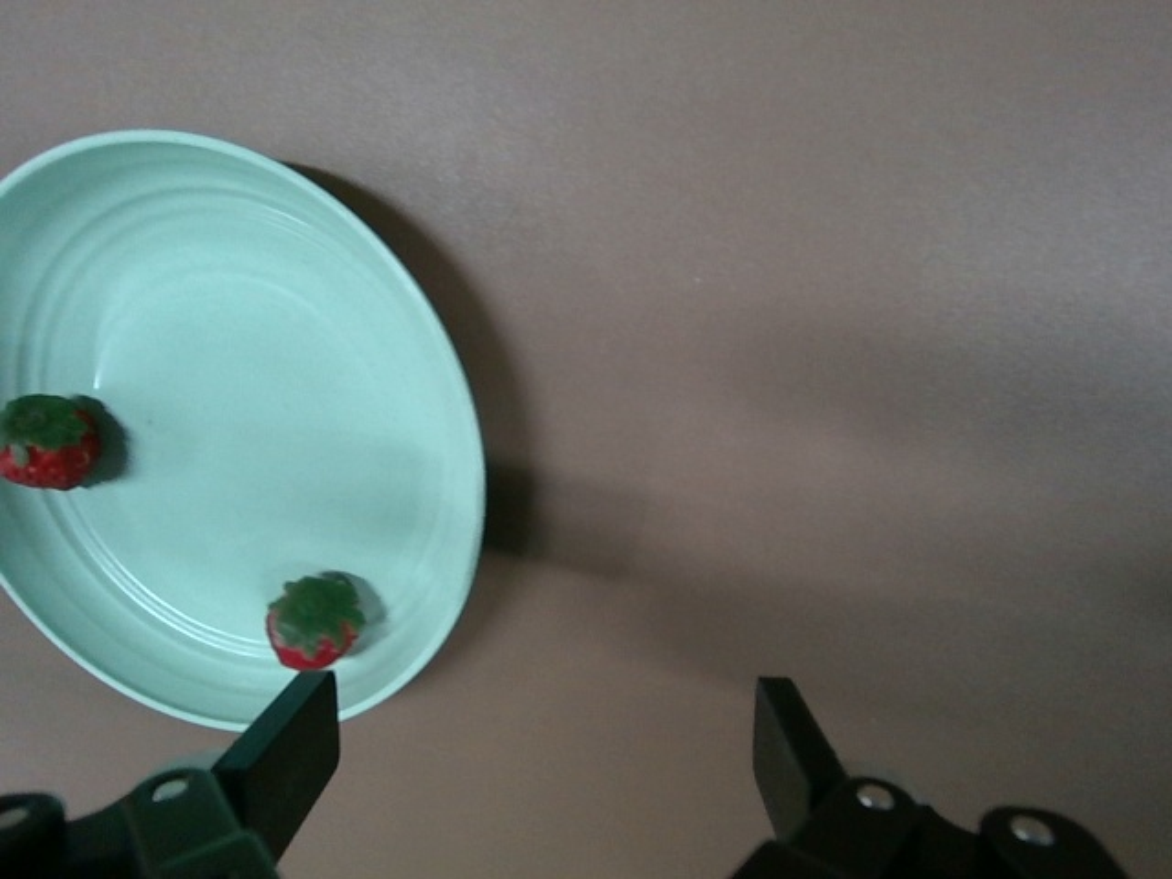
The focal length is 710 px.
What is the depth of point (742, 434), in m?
0.217
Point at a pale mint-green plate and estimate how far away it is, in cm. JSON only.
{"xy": [189, 288], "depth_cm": 23.5}
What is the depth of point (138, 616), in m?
0.266
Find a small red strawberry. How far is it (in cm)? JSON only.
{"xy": [50, 444], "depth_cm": 23.4}
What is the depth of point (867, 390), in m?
0.207
